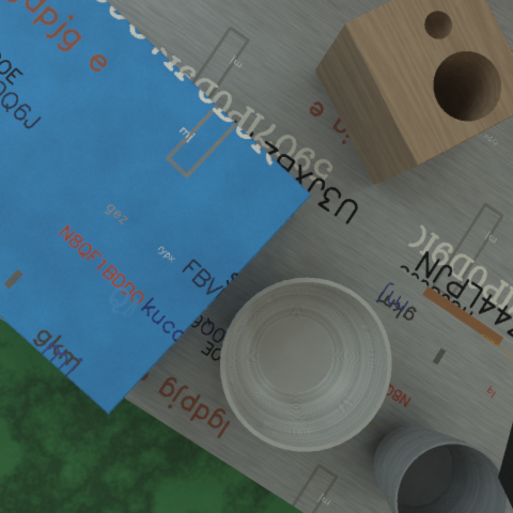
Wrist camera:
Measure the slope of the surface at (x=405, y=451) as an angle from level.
84°.

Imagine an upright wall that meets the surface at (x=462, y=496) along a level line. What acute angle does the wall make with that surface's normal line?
83°.

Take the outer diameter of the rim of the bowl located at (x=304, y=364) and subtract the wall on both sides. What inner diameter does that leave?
3.6 inches.

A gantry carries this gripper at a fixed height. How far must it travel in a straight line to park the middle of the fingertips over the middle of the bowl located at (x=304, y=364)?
2.6 inches.

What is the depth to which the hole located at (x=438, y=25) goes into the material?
0.5 inches.

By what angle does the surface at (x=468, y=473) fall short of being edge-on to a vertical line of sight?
7°.

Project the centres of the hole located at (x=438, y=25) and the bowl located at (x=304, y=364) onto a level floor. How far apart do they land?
7.4 inches.

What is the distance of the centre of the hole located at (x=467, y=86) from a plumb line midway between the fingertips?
7.2 inches.

